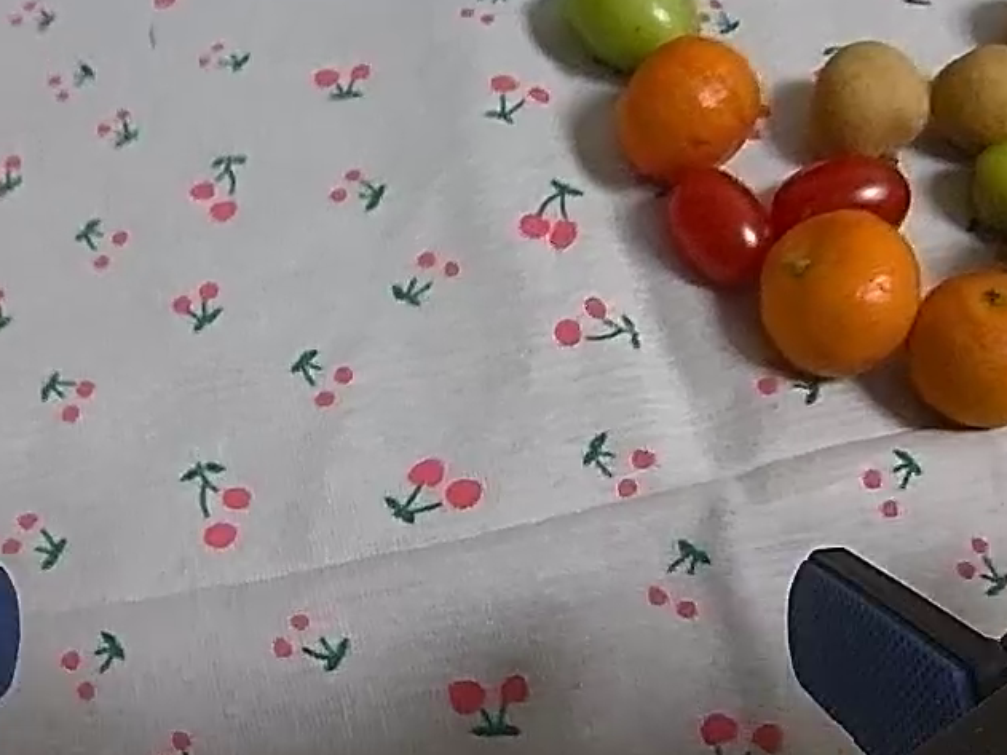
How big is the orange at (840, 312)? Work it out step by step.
Real size ≈ 3.2 cm
Edges: (840, 211), (840, 375)
Size in pixels = 375 - 211 = 164 px
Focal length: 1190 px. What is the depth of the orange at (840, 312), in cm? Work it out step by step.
Distance = focal length × real size / size in pixels = 1190 × 3.2 / 164 = 23.2 cm
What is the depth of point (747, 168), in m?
0.263
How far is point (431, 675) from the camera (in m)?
0.204
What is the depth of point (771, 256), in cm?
22.9
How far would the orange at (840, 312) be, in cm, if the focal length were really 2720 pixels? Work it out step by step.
Distance = focal length × real size / size in pixels = 2720 × 3.2 / 164 = 53.1 cm
